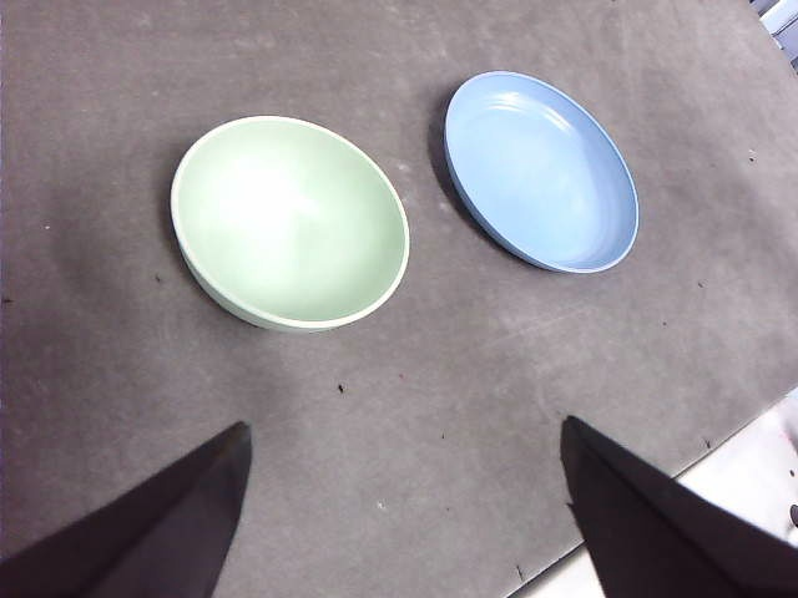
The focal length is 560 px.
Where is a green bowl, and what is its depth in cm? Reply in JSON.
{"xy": [289, 221], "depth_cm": 37.4}
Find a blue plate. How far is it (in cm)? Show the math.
Pixel: (541, 177)
Edge pixels: (456, 90), (622, 257)
Size in pixels = sqrt((622 - 456)^2 + (257 - 90)^2) = 235 px
Real size ≈ 20.0 cm
Depth = focal length * real size / size in pixels = 560 * 20.0 / 235 = 47.7 cm
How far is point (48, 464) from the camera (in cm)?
27.0
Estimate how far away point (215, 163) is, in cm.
33.0
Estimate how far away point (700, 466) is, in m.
0.457
